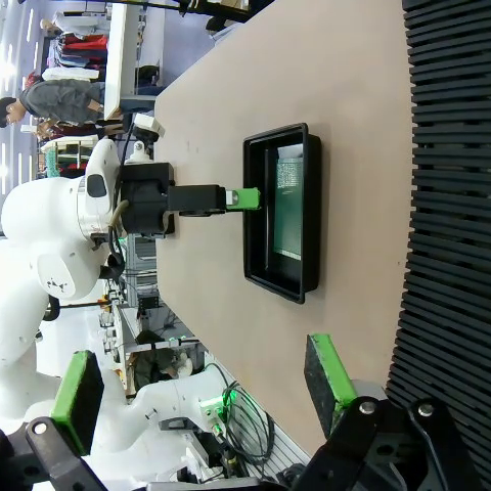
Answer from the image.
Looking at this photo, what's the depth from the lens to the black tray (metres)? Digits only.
0.446
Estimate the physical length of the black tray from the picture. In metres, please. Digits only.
0.192
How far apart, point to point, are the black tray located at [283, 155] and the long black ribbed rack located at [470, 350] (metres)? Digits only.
0.317
